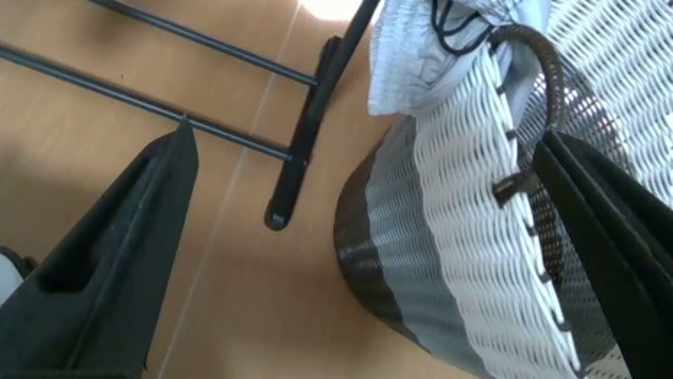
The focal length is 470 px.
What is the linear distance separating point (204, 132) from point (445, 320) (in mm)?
483

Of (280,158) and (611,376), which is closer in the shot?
(611,376)

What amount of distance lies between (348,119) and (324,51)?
13.7 centimetres

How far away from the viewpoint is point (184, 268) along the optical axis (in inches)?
27.86

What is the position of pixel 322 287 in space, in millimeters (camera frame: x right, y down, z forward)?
(-22, 155, 757)

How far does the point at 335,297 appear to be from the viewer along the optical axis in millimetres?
758

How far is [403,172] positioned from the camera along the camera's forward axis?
0.528 m

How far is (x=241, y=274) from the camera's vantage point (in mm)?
727

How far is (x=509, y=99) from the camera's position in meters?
0.378

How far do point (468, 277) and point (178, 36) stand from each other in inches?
24.75

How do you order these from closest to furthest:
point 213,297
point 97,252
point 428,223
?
point 97,252
point 428,223
point 213,297

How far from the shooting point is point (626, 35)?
544 mm

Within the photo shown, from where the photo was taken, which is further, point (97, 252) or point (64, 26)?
point (64, 26)

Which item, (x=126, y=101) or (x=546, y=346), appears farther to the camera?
(x=126, y=101)

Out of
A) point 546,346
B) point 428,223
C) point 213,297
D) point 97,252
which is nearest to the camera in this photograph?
point 97,252

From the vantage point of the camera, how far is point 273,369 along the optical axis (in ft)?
2.306

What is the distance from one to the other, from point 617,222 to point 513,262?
256 mm

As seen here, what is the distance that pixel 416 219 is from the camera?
507 mm

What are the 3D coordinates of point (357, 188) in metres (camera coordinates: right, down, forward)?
(0.031, -0.002, 0.696)

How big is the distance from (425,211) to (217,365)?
40.0cm

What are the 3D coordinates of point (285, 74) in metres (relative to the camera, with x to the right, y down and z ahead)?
(-0.091, -0.205, 0.820)

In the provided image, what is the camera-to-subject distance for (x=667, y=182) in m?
0.564

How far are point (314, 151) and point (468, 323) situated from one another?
430 mm
